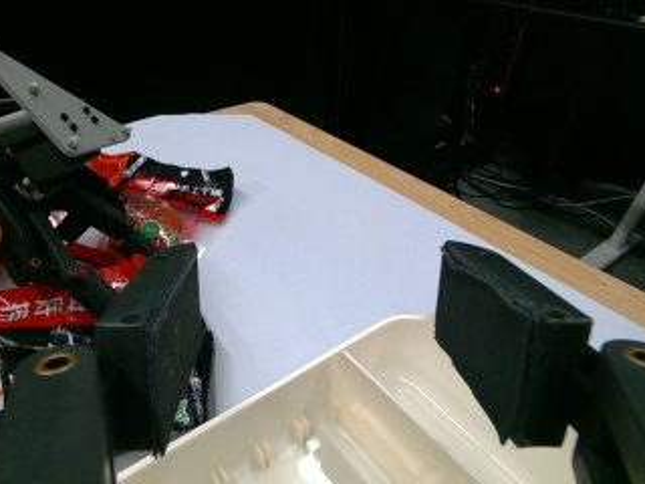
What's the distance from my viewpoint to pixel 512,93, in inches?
About 76.4 inches
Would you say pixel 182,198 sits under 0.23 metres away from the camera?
Nope
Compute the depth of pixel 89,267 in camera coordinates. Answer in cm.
About 32.9 centimetres
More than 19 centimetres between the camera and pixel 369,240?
Yep
